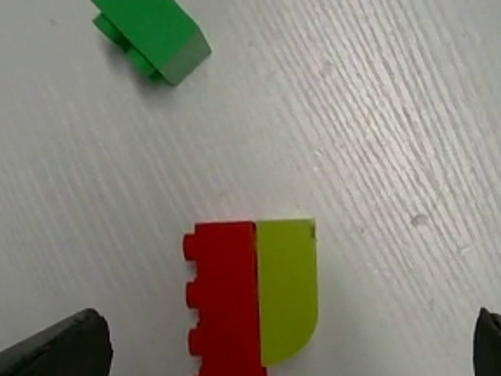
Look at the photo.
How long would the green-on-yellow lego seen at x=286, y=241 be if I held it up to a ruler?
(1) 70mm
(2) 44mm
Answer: (2)
